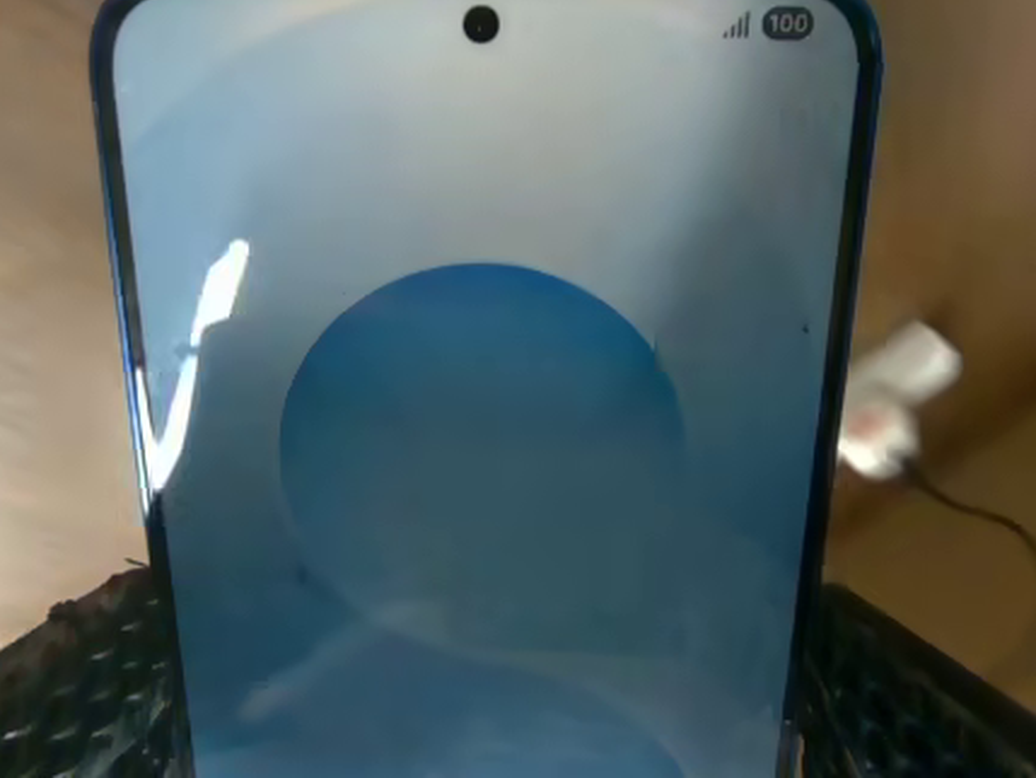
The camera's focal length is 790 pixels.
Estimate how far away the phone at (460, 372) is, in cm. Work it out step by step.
Actual size ≈ 7.5 cm
Opposite edges: (129, 372), (844, 372)
Size in pixels = 844 − 129 = 715 px
Distance from the camera = focal length × actual size ÷ size in pixels = 790 × 7.5 ÷ 715 = 8.3 cm
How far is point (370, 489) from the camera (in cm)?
8.7
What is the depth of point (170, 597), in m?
0.09
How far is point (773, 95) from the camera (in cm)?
7.4
